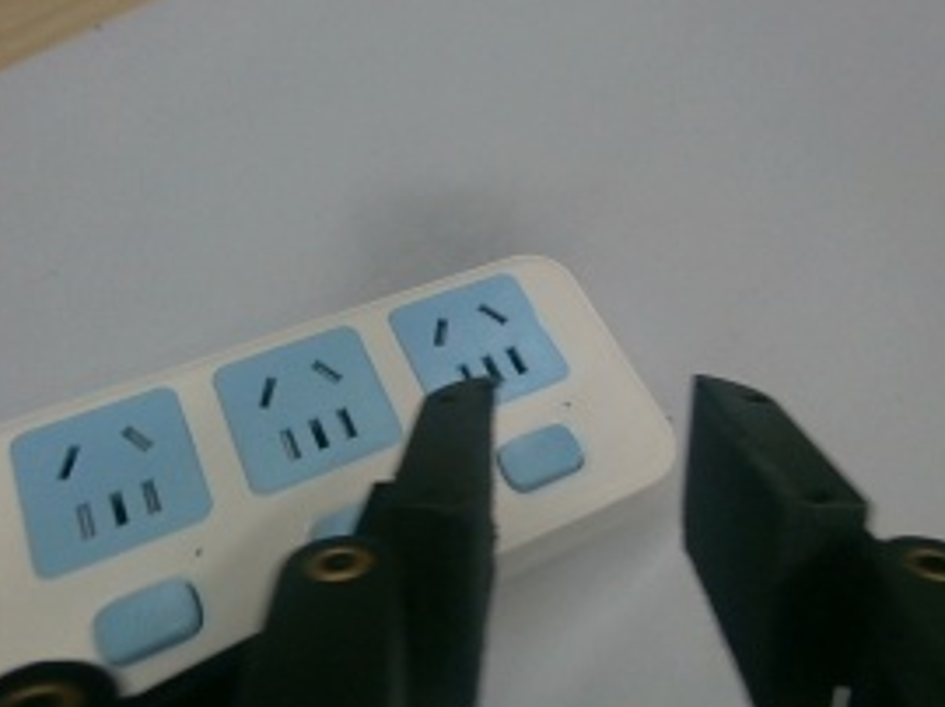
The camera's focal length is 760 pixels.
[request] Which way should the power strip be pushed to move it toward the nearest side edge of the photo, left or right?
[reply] left
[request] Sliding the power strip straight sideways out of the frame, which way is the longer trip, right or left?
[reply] right
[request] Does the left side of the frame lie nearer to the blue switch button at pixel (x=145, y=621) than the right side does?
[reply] yes
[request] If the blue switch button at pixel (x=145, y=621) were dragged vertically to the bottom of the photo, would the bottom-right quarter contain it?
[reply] no
